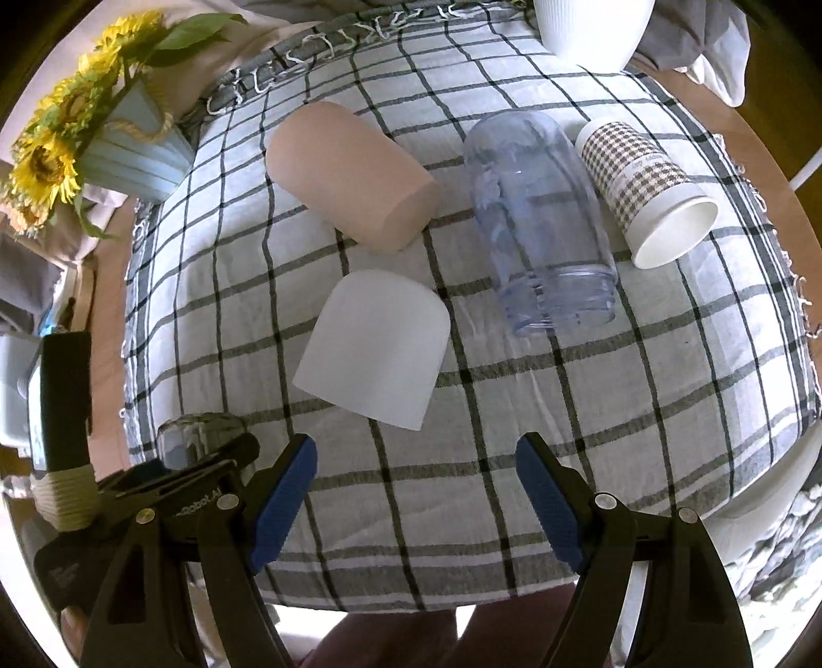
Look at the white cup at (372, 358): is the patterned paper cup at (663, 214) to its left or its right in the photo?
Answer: Right
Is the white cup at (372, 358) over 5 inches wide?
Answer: No
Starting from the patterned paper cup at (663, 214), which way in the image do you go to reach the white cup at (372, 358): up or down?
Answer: Down
